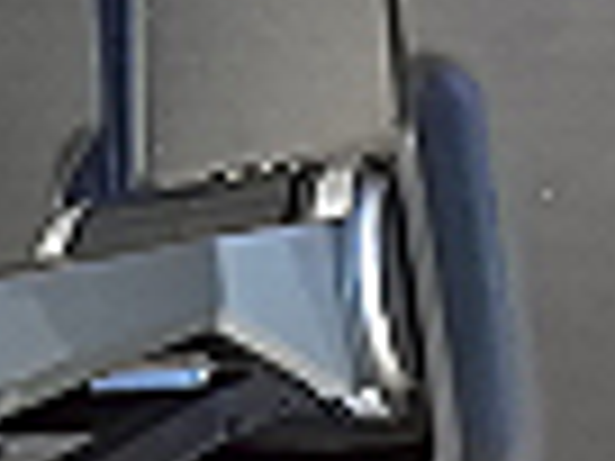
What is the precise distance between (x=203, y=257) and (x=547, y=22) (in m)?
0.23

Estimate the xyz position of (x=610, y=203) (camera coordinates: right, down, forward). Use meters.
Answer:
(0.134, -0.012, 0.384)

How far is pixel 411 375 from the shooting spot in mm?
363

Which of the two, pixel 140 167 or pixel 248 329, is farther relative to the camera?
pixel 140 167

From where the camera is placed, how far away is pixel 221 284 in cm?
27.2

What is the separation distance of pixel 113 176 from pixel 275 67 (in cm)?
12.5

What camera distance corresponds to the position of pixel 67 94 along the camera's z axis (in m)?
0.52

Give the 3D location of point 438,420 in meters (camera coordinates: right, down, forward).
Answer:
(0.057, 0.084, 0.372)

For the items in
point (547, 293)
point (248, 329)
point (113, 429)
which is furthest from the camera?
point (547, 293)

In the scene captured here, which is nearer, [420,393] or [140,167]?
[420,393]

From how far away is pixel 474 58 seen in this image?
1.347 ft

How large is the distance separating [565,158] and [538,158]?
0.46 inches

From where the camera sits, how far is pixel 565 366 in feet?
1.25

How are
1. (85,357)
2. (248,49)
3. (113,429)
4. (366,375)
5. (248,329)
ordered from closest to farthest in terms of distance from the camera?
(85,357), (113,429), (248,329), (366,375), (248,49)

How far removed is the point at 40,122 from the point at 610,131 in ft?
1.13

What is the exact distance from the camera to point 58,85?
0.52 meters

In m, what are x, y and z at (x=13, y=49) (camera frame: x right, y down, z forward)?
(-0.201, -0.124, 0.539)

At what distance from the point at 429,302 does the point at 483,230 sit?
0.05m

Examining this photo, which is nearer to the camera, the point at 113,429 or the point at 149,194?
the point at 113,429

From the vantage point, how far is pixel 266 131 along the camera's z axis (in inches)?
19.78

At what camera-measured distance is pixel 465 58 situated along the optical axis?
0.41 meters

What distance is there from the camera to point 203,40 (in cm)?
52.6

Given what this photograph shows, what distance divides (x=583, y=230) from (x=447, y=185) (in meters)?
0.06
